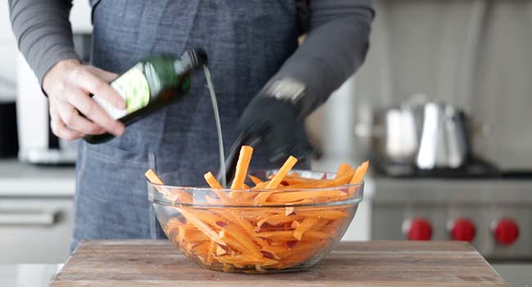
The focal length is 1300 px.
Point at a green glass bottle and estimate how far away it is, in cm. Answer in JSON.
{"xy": [150, 86], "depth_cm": 183.8}
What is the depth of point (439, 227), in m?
3.00
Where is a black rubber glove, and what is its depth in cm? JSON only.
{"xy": [270, 132], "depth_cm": 183.5}
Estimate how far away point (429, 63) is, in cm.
360.7
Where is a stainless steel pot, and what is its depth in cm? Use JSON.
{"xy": [419, 135], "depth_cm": 322.9}
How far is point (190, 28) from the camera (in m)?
2.14
